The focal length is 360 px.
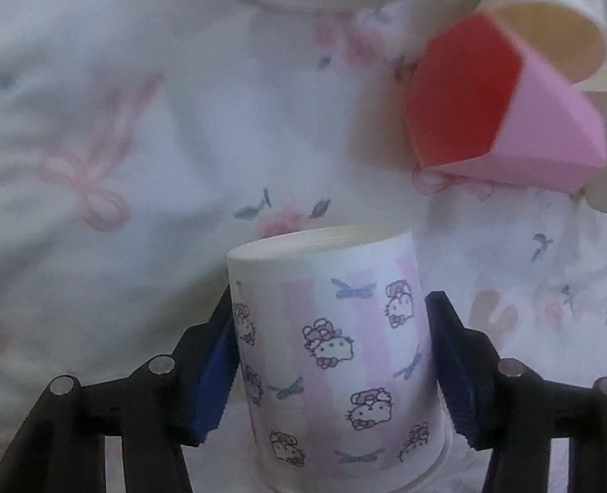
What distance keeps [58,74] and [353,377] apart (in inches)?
5.83

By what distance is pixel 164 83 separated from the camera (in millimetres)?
122

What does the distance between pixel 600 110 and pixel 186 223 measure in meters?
0.207

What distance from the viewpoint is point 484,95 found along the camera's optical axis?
0.103 meters

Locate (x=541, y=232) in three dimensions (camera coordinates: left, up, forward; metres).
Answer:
(-0.136, 0.005, 0.176)

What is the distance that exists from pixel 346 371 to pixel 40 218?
0.124 metres

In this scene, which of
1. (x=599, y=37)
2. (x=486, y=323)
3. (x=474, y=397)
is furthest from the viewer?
(x=486, y=323)

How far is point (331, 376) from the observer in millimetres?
78

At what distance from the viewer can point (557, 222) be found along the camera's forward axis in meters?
0.179

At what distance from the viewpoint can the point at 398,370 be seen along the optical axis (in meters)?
0.081

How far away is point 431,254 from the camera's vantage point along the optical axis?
0.530 feet

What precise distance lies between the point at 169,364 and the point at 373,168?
11.2cm

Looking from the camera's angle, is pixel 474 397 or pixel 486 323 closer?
pixel 474 397

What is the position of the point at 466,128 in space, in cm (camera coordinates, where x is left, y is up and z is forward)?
(-5.7, 4.0, 11.1)

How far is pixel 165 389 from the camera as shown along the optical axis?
75 millimetres

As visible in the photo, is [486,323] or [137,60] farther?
[486,323]

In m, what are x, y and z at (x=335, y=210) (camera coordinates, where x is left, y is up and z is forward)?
(-0.013, 0.015, 0.149)

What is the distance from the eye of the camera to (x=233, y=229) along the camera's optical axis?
13.9cm

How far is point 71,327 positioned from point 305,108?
0.132 meters

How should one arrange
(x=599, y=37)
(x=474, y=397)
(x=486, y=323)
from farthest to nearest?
(x=486, y=323), (x=599, y=37), (x=474, y=397)

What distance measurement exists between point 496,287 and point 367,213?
0.087 m

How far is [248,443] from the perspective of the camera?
0.493ft

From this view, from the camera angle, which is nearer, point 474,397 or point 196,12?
point 474,397
